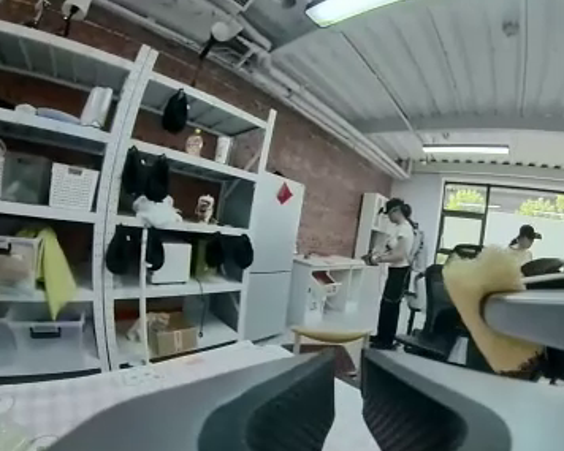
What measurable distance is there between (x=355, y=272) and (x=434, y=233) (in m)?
2.10

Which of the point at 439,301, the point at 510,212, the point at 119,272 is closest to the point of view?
the point at 439,301

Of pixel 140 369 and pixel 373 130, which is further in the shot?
pixel 373 130

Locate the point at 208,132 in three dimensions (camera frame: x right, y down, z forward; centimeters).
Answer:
(-68.6, -83.9, 213.2)

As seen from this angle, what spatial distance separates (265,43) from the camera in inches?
72.36

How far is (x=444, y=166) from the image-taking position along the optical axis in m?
3.71

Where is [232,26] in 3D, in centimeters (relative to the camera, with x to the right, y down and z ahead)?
(-44.7, -148.7, 154.1)

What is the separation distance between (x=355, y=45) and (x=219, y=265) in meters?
2.20

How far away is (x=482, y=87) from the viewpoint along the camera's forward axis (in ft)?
5.45

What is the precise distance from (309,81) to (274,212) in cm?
174.8

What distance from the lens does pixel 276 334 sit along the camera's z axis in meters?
2.17

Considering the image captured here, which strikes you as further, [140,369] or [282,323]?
[282,323]

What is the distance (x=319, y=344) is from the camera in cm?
100.3

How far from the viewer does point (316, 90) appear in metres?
2.78

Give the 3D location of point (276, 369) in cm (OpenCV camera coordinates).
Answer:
(-0.4, 5.5, 8.5)

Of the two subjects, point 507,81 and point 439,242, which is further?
point 439,242

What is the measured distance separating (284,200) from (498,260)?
1958mm

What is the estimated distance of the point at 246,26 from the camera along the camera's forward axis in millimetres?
1652

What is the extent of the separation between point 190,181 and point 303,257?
4.789 feet

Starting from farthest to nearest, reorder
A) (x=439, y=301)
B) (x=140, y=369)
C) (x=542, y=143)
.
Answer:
1. (x=542, y=143)
2. (x=439, y=301)
3. (x=140, y=369)

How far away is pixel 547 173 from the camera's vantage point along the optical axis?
238.2cm

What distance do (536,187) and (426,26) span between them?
3536 mm

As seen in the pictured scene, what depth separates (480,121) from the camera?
2029 millimetres
